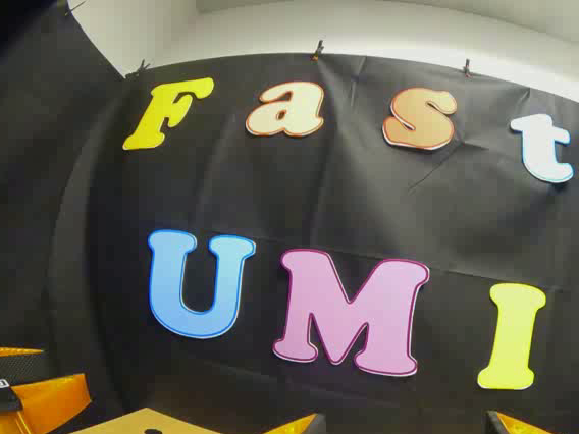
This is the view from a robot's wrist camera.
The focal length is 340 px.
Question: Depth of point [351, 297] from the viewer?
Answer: Estimated at 0.722 m.

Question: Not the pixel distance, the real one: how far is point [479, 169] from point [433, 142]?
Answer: I'd say 0.152 m.

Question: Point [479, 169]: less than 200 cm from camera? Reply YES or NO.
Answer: YES

